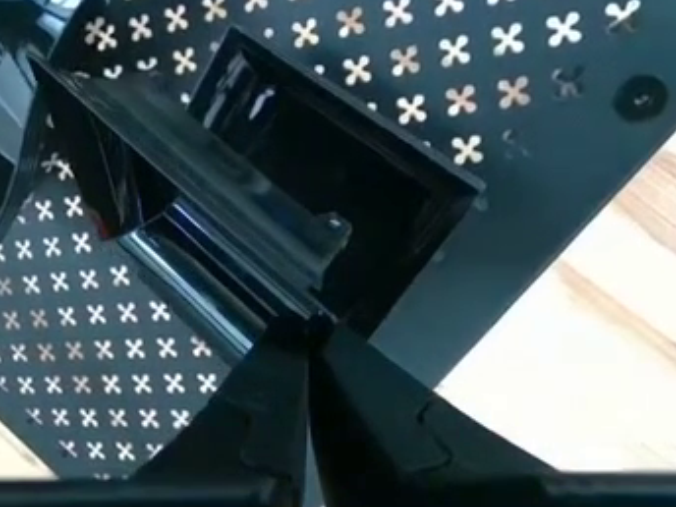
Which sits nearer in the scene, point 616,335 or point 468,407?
point 616,335

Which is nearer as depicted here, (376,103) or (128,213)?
(128,213)

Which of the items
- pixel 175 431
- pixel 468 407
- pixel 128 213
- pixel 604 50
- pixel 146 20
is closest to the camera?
pixel 128 213

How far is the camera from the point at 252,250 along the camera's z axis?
0.106 meters

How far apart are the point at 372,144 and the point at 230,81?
37 millimetres

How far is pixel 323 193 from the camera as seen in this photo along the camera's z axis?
0.157 m

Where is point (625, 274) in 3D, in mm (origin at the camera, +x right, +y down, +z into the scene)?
(115, 8, 277)

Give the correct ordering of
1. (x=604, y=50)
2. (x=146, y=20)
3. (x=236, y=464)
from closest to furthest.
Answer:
(x=236, y=464)
(x=604, y=50)
(x=146, y=20)

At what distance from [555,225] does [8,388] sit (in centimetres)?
17.3

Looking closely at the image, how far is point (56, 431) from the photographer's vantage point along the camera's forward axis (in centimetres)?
19.8

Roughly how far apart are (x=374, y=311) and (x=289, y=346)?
73 millimetres

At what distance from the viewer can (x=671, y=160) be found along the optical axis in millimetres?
264

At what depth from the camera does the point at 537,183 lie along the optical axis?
0.492 feet

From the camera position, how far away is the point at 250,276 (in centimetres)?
11.1

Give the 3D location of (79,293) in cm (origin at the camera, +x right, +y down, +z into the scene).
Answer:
(-7.8, 1.2, 18.4)

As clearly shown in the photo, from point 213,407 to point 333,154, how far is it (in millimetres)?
93

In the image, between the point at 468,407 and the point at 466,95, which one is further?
the point at 468,407

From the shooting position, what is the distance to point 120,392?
188mm

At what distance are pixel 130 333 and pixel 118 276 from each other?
0.017m

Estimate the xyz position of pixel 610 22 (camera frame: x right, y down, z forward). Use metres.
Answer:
(0.056, -0.048, 0.138)

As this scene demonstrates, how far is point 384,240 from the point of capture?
6.18 inches

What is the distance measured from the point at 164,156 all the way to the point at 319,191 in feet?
0.189

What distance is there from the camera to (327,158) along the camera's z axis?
0.154m
